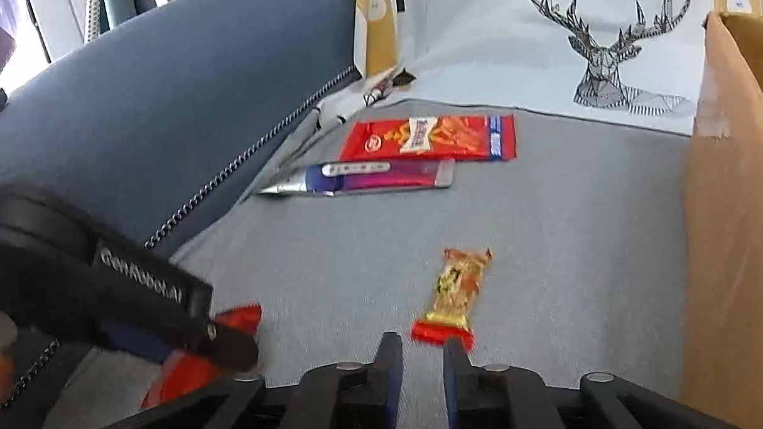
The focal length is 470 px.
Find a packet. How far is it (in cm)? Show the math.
Position in the image: (429, 136)
Edge pixels: (347, 138), (515, 137)
Apparent span = √((515 − 347)² + (138 − 137)²) = 168 px
Actual span ≈ 14.1 cm
Depth = focal length × actual span ÷ apparent span = 470 × 14.1 ÷ 168 = 39.4 cm
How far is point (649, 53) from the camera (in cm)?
43.0
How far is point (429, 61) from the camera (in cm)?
53.0
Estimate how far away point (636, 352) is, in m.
0.21
